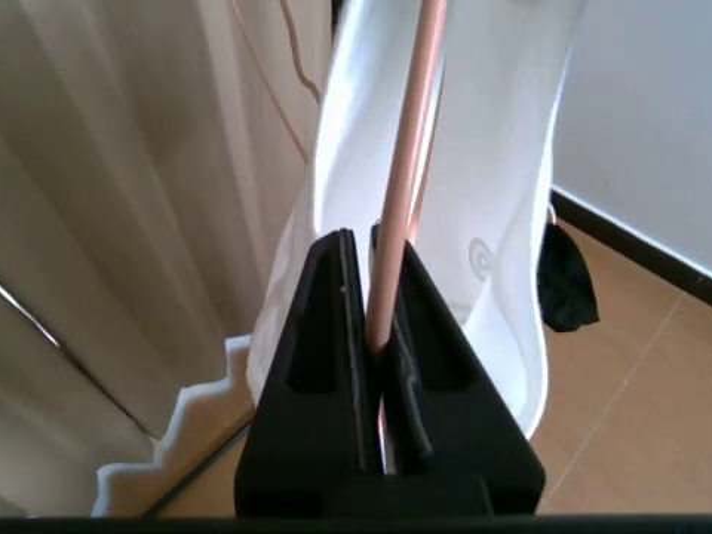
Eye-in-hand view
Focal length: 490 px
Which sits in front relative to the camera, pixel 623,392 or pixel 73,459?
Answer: pixel 73,459
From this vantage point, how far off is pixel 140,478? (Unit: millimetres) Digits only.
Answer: 1158
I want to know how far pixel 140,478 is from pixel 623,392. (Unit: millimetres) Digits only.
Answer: 1284
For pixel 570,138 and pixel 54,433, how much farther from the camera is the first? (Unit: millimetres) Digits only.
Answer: 620
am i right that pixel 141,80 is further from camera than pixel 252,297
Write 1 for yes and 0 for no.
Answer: 0
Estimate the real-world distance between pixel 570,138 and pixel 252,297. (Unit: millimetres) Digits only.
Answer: 1088
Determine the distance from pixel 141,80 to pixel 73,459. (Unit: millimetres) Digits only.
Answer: 831
